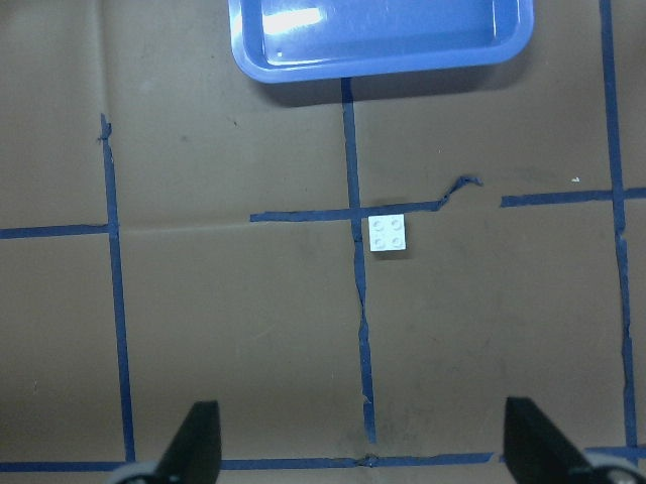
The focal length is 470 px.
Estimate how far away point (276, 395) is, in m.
0.46
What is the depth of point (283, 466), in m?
0.46
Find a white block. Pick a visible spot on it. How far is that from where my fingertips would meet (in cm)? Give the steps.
Where the fingertips would meet: at (359, 410), depth ≈ 16.0 cm
White block: at (387, 227), depth ≈ 42.5 cm
Ahead = object depth - fingertip depth = 42.5 - 16.0 = 26.5 cm
Right of the fingertips ≈ 4.4 cm
Down from the fingertips ≈ -7.1 cm
Distance = sqrt(ahead^2 + right^2 + down^2) = sqrt(26.5^2 + 4.4^2 + (-7.1)^2) = 27.8 cm
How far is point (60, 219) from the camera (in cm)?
47.2
